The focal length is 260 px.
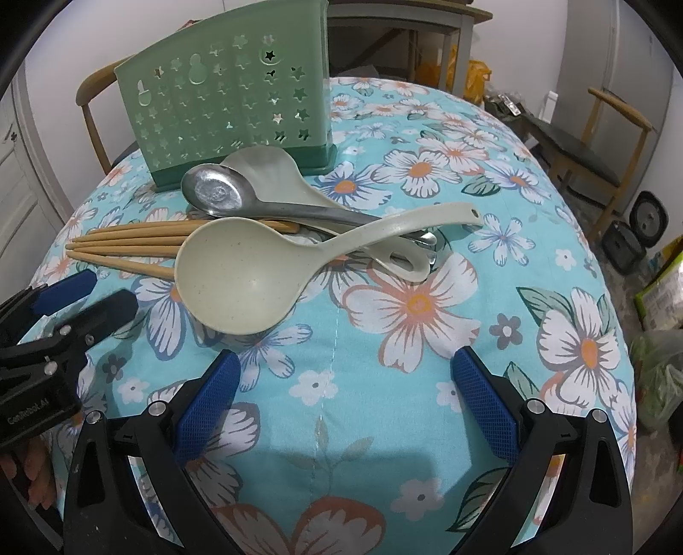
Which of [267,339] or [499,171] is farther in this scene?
[499,171]

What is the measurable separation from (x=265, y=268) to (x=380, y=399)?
7.5cm

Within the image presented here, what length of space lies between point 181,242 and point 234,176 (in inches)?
2.34

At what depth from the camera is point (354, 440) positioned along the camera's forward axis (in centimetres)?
8.3

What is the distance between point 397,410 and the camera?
9.0cm

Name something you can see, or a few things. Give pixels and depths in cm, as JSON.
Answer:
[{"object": "green perforated utensil holder", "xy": [230, 102], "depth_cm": 14.7}, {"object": "metal spoon", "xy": [217, 192], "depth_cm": 15.3}, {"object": "grey paddle", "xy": [264, 166], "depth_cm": 17.0}, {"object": "cream ladle", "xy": [238, 278], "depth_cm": 11.0}]

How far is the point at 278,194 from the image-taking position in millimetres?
163

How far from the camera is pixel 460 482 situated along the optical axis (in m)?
0.07

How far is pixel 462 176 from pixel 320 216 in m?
0.12

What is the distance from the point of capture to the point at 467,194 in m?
0.17

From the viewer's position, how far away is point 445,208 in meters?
0.11

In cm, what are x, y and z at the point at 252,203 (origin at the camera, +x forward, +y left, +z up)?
(16.0, 6.4, 5.0)

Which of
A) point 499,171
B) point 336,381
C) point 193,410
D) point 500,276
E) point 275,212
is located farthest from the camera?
point 499,171

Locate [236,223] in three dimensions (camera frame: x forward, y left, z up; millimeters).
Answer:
(107, 50, 25)

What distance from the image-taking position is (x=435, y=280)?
12.7 centimetres

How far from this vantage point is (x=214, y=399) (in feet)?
0.26

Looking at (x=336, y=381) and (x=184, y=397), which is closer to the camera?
(x=184, y=397)

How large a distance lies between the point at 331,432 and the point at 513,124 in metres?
1.70
